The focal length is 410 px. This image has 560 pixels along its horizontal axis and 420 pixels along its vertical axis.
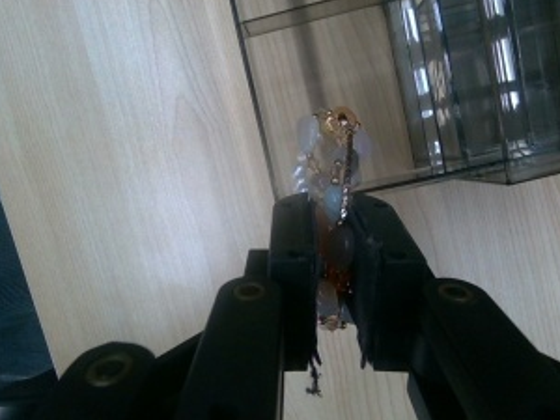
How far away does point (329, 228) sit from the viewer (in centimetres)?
10.5

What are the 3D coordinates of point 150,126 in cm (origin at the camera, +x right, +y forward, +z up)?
(-7.7, 24.4, 5.0)

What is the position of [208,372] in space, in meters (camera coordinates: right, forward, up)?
(-0.010, 0.058, -0.023)

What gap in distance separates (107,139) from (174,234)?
0.229 ft

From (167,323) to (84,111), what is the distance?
0.140 metres

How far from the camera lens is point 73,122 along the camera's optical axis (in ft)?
0.804

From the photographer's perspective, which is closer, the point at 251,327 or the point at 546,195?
the point at 251,327

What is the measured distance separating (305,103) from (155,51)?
9.3 cm

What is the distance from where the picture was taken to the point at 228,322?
0.069m

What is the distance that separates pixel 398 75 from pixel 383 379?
190 mm

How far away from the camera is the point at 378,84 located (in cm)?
23.6

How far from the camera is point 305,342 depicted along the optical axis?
8.5cm

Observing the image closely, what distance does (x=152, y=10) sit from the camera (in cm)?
23.6

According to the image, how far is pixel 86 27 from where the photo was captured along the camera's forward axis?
239 mm

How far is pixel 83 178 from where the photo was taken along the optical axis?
249mm

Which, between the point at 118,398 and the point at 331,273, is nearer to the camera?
the point at 118,398

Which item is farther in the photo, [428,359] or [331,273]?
[331,273]

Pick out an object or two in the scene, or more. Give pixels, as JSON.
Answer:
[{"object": "box", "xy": [493, 90]}]
